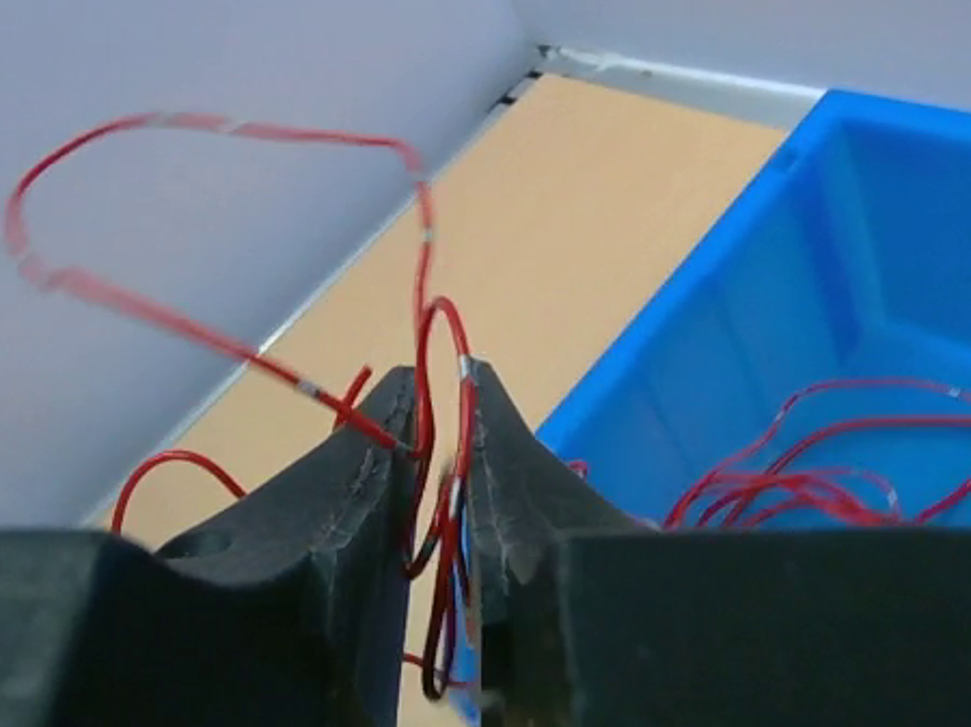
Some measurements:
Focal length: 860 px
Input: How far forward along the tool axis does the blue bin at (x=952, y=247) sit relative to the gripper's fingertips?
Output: 0.121 m.
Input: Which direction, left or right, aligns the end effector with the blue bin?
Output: Right.
